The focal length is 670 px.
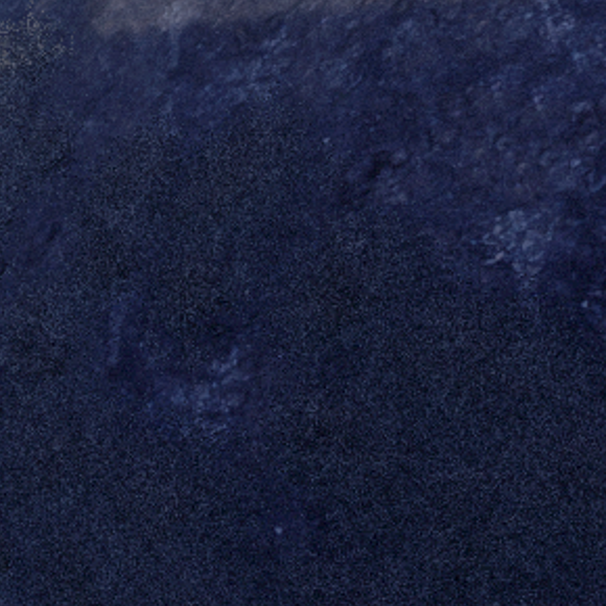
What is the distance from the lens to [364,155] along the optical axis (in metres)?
5.97

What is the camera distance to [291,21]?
7.07m

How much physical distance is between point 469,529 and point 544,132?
291 cm

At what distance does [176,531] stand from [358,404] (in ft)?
5.18

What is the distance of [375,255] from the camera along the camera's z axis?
16.7ft

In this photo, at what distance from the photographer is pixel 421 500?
4213 millimetres

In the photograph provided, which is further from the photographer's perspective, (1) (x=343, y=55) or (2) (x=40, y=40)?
(2) (x=40, y=40)

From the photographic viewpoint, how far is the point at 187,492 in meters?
4.46

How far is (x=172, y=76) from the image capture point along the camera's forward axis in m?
7.38

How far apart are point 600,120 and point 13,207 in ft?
18.0

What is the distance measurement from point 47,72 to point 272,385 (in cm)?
508

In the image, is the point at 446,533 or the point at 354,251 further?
the point at 354,251

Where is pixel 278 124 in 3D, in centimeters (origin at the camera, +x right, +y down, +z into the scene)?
(-27, -141, 603)

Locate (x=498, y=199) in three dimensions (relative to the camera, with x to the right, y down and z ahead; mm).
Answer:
(1298, -651, 5341)

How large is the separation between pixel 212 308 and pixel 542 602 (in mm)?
3289

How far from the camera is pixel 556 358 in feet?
13.6

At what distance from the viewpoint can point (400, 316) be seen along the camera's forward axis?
15.7 feet

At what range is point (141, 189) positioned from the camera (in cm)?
636

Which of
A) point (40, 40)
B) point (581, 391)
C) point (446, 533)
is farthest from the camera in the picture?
point (40, 40)

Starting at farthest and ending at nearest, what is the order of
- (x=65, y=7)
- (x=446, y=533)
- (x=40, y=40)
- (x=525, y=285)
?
1. (x=65, y=7)
2. (x=40, y=40)
3. (x=525, y=285)
4. (x=446, y=533)

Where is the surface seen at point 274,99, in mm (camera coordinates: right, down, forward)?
(-304, -1613, 6067)

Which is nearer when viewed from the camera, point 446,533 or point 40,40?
point 446,533

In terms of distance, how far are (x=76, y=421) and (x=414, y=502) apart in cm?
283
